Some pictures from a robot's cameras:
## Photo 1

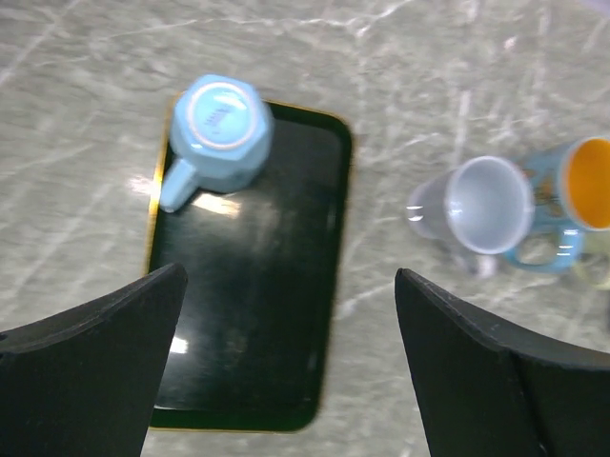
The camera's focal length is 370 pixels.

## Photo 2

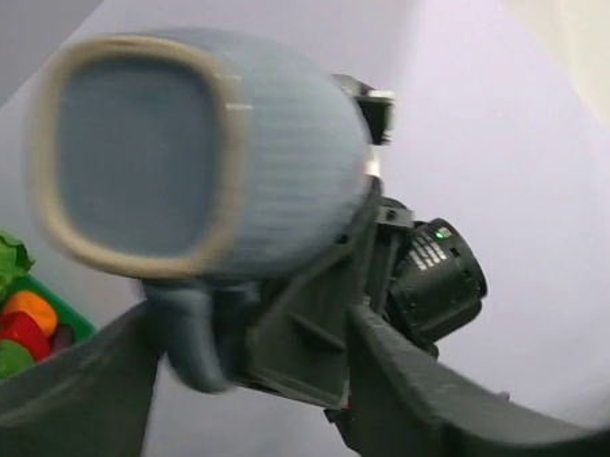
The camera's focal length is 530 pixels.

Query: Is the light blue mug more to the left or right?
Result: left
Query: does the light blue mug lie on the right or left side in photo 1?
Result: right
